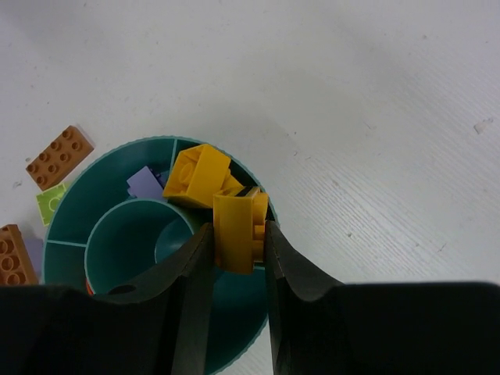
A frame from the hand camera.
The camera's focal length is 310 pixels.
Report the depth value at the brown lego at (70, 148). Use a full sentence. -> The range from the camera to the brown lego at (70, 148) is 29.5 cm.
how long the brown lego at (70, 148) is? Use a full sentence. -> The span of the brown lego at (70, 148) along its longest direction is 6.5 cm.
